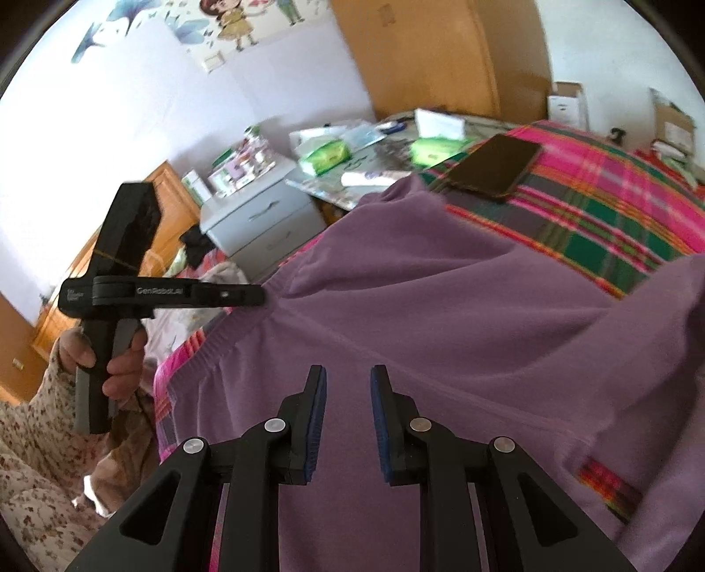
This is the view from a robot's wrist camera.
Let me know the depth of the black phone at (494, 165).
26.1 centimeters

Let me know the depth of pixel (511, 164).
25.5 centimeters

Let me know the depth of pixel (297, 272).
23.3 centimeters

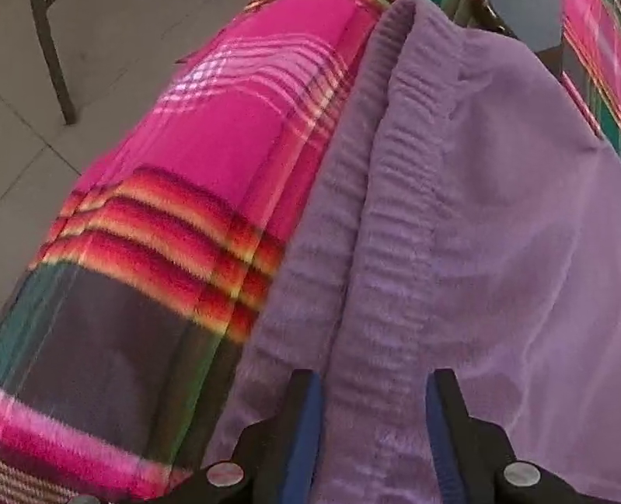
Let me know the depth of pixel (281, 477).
7.7 centimeters

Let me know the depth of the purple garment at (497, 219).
17.0 centimeters

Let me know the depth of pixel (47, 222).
71.0 centimeters

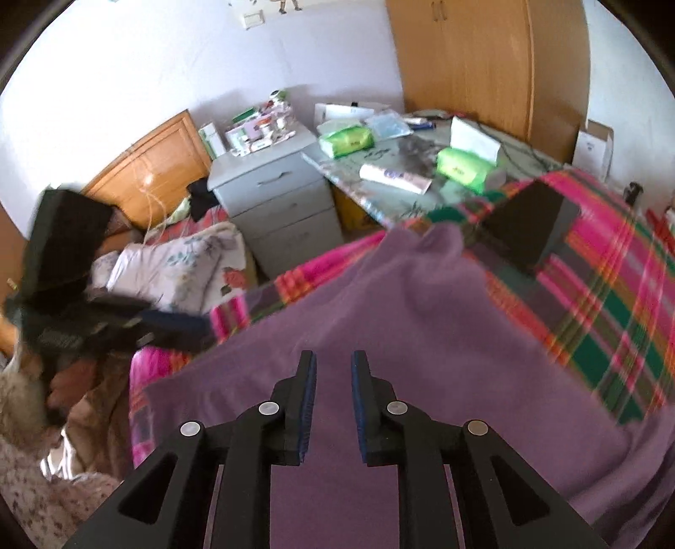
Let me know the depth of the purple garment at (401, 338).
15.8 centimeters

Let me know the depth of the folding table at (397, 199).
49.6 centimeters

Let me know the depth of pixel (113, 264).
84.5 centimeters

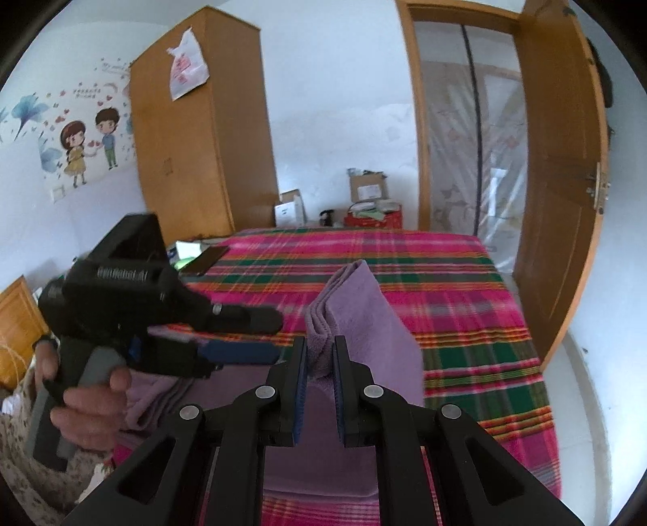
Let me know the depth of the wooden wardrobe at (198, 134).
106.5 centimeters

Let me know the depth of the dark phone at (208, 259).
62.5 centimeters

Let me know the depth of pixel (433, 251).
55.2 centimeters

